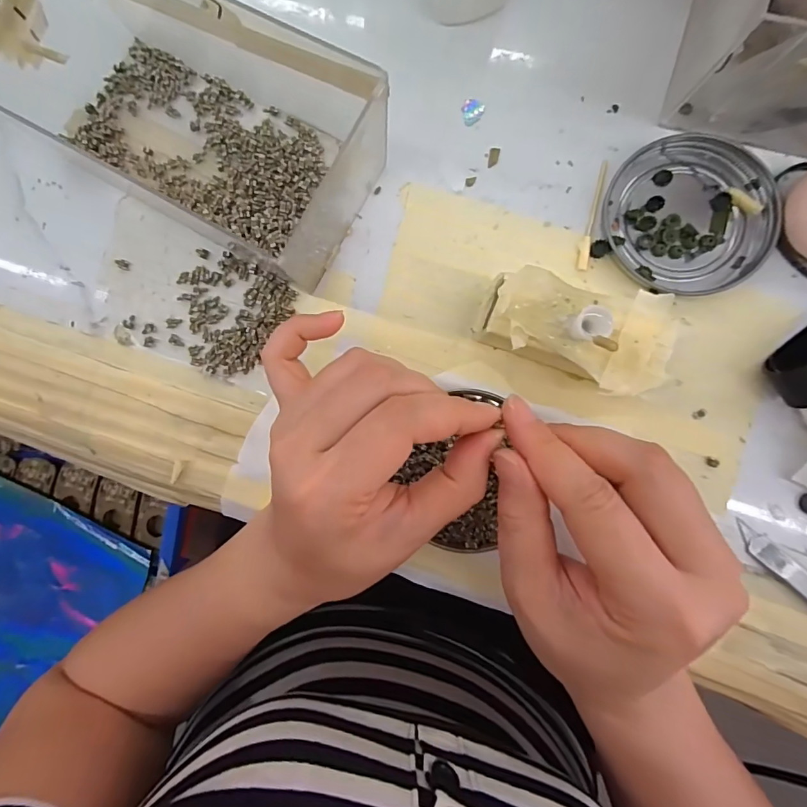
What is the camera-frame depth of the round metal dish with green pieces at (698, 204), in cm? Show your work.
Opposite edges: (599, 215), (782, 215)
Physical size across the view ≈ 9.2 cm
Size in the image = 782 − 599 = 183 px
Focal length ≈ 450 px
Distance from the camera = focal length × physical size ÷ size in the image = 450 × 9.2 ÷ 183 = 22.6 cm
